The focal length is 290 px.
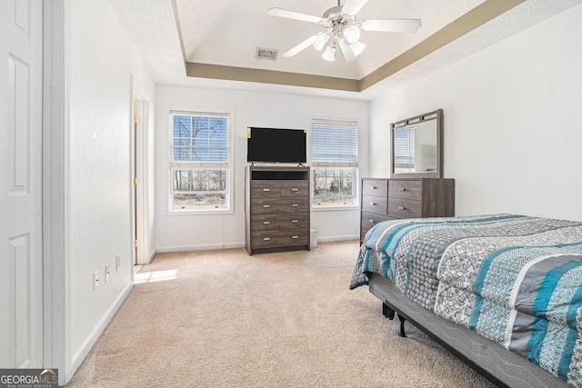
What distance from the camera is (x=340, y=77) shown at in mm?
4684

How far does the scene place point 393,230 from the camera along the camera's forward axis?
2.04m

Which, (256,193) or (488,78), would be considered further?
(256,193)

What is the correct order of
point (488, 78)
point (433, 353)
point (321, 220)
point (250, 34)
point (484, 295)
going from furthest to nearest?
1. point (321, 220)
2. point (250, 34)
3. point (488, 78)
4. point (433, 353)
5. point (484, 295)

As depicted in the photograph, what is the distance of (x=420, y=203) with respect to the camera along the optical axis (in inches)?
135

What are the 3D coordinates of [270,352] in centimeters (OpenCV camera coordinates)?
(-13, 99, 182)

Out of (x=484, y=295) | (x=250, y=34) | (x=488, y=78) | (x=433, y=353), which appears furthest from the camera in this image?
(x=250, y=34)

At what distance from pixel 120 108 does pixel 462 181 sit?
3736mm

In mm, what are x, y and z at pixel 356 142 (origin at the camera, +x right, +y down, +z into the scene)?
(1187, -946, 5305)

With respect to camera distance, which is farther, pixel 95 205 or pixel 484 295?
pixel 95 205

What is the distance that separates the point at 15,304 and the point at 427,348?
7.35 ft

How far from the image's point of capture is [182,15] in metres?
3.21

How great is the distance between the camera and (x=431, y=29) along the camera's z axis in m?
3.30

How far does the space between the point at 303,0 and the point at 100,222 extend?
3.15 m

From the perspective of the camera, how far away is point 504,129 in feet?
9.86

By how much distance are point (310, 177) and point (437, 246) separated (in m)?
3.06

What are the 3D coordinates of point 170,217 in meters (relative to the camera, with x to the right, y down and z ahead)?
(-1.83, 0.36, 4.40)

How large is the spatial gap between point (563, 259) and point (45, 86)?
2570 millimetres

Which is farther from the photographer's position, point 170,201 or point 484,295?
point 170,201

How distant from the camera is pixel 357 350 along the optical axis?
1.83 metres

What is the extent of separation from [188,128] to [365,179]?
287 cm

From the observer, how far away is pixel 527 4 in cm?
238

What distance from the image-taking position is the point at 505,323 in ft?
3.90
